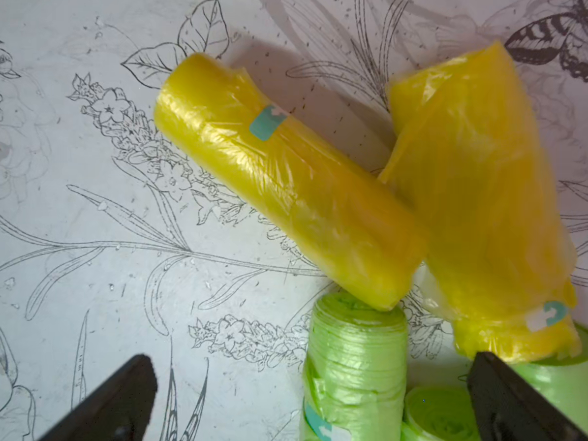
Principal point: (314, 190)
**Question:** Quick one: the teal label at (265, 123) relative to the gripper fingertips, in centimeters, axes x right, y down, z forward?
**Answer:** (-2.1, -7.7, 5.6)

